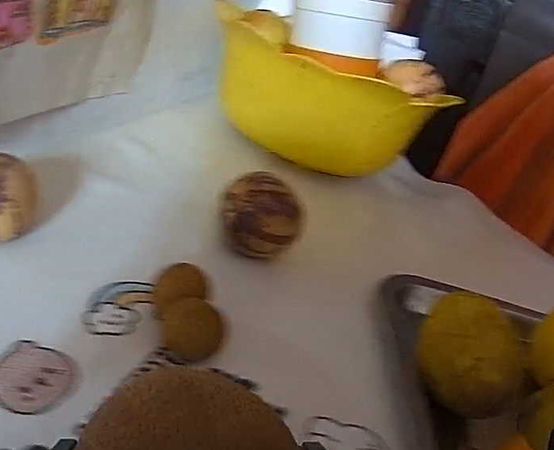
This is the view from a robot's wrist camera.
Q1. how far is it the point at <1, 395> to the point at <61, 58>
A: 0.333 m B: 0.217 m
A1. B: 0.217 m

Q2. how far is it the point at <264, 69> to the point at <364, 113>
A: 0.081 m B: 0.057 m
A2. A: 0.081 m

Q3. how far is it the point at <77, 31> to the point at <195, 52>
A: 0.342 m B: 0.184 m
A3. B: 0.184 m

Q4. Quick one: how much further out is the point at <61, 58> than the point at <1, 395>?
A: 0.238 m B: 0.141 m
A4. B: 0.141 m

Q5. I wonder if the point at <77, 31> is further away from the camera than the point at <5, 300>.
A: Yes B: No
A5. A: Yes

Q6. Compute the depth of the point at <195, 52> in camera coordinates.
A: 0.506 m B: 0.350 m
A6. A: 0.506 m

Q7. Is the point at <264, 69> less than 1 m from the camera?
A: Yes B: No
A7. A: Yes

